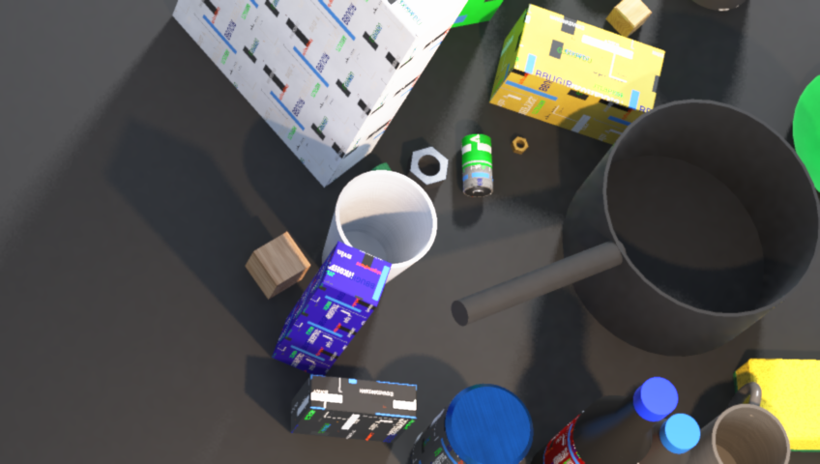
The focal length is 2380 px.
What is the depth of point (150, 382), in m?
1.956
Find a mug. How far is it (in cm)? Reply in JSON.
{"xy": [743, 434], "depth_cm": 203.0}
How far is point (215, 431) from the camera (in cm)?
195.5
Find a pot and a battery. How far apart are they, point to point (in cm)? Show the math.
Pot: pixel (682, 230), depth ≈ 213.7 cm
Battery: pixel (477, 165), depth ≈ 208.1 cm
Difference in the image plane ≈ 19.4 cm
Depth difference = 213.7 - 208.1 = 5.6 cm
Total distance = √(difference in the image plane² + depth difference²) = √(19.4² + 5.6²) = 20.2 cm
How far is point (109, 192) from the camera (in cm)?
200.7
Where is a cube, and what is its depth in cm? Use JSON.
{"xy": [629, 16], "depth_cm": 217.9}
